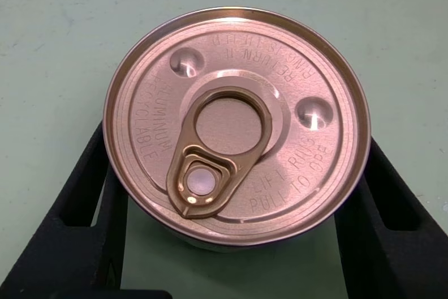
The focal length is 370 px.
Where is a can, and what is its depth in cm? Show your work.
Position in the image: (236, 125)
Edges: (105, 143), (367, 110)
Size in the image = sqrt((367 - 105)^2 + (143 - 110)^2) = 264 px
Actual size: about 6.6 cm
Depth = focal length * actual size / size in the image = 370 * 6.6 / 264 = 9.2 cm
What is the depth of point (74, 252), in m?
0.08
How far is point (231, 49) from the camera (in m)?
0.10
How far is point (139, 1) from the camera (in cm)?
16.1
